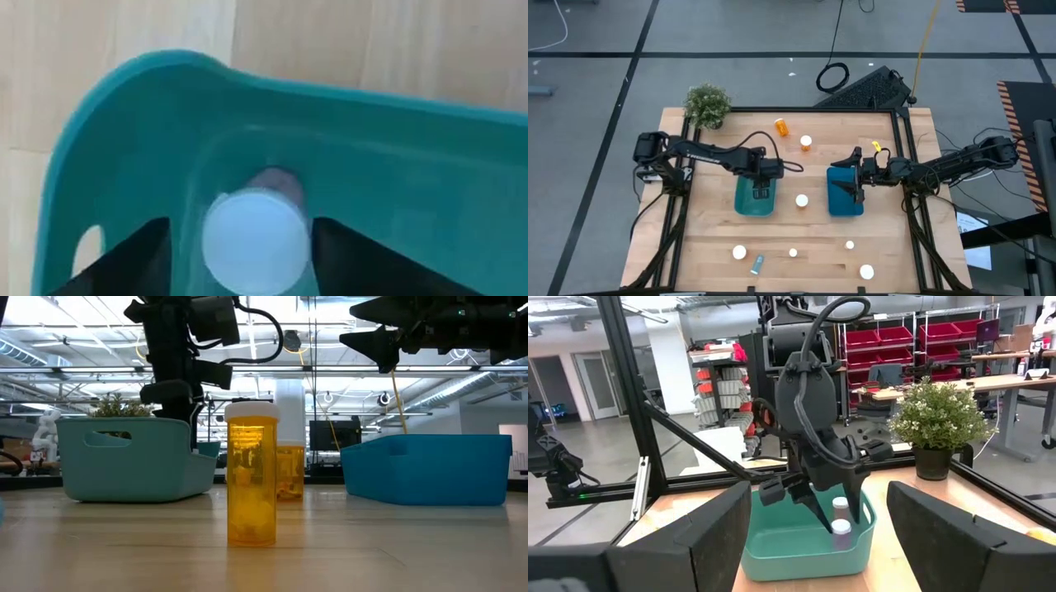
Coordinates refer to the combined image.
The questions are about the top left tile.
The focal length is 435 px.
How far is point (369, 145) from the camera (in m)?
0.152
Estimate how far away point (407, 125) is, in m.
0.129
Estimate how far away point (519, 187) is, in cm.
14.4
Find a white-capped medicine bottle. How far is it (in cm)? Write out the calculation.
Pixel: (256, 242)
Opposite edges: (201, 243), (309, 243)
Apparent span = 309 - 201 = 108 px
True span ~ 2.5 cm
Depth = focal length * true span / apparent span = 435 * 2.5 / 108 = 10.1 cm
